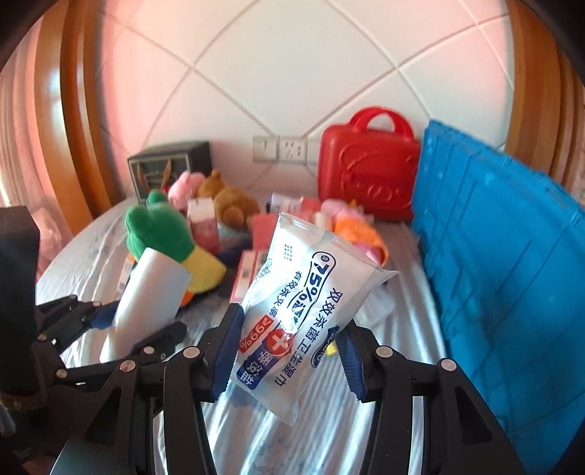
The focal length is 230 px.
- Given the spot at [473, 337] and the spot at [343, 281], return the one closer to the camera.
- The spot at [343, 281]
- Answer this for the image: the spot at [346, 126] closer to the camera than the spot at [400, 346]?
- No
- The spot at [391, 100] — depth in mm?
- 495 millimetres
- Camera-wise, the spot at [429, 250] or the spot at [240, 183], which is closer?
- The spot at [429, 250]
- how far the spot at [343, 281] from the spot at [400, 346]
Use mm.
- 292 millimetres
